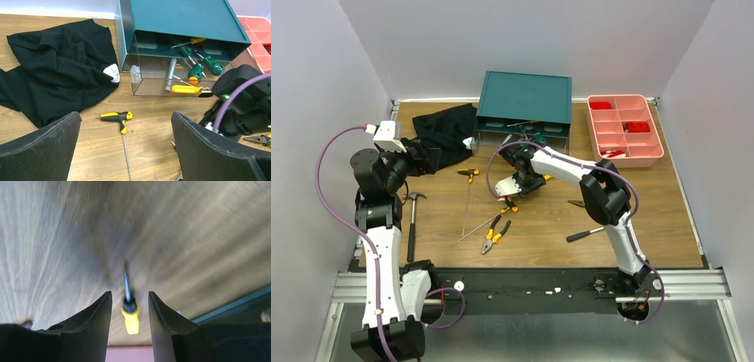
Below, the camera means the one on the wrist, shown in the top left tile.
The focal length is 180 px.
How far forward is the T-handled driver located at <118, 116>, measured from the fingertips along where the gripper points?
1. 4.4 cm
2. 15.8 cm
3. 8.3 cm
2. 15.8 cm
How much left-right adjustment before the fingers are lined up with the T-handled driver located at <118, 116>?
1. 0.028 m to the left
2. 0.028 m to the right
1. 0.028 m to the left
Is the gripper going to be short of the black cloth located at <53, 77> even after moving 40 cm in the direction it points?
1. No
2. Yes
1. No
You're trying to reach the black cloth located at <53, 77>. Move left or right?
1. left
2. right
1. left
